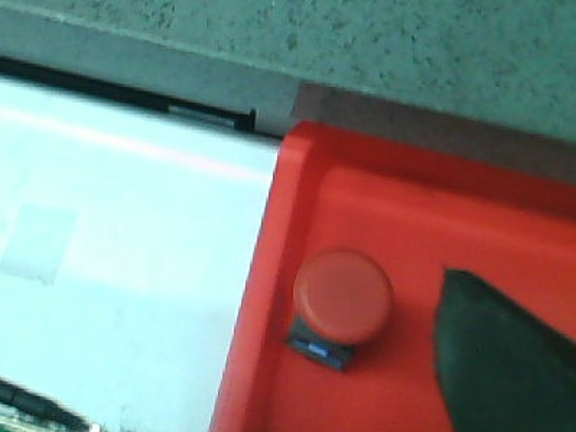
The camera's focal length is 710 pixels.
Planning a pinch grasp on the red button at (344,294): how wide is it in m? Roughly is fine. Return JSON.
=> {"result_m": 0.04}
Guess how far the red button at (344,294) is from the lens. I need it in m. Roughly is fine. Return JSON.
=> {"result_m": 0.28}
